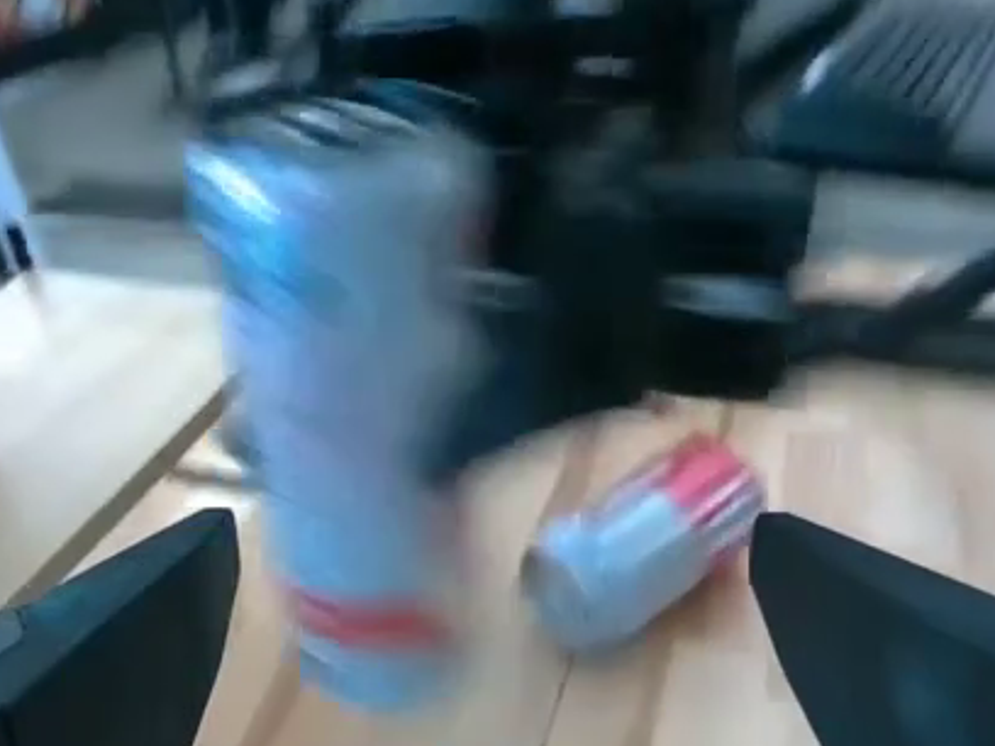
what's the forward distance to the glossy metal can at (337, 191) from the fingertips along the gripper's pointing direction
Round it. Use a full sentence.
The approach depth from the fingertips to the glossy metal can at (337, 191) is about 4 cm.
Whether the glossy metal can at (337, 191) is to the gripper's right. (Y/N)
N
Please tell me how far I should go up or down in the gripper frame to center on the glossy metal can at (337, 191). Round it. Use a full sentence.
In the gripper's own frame, the glossy metal can at (337, 191)'s up/down displacement from the approach line is 4 cm up.
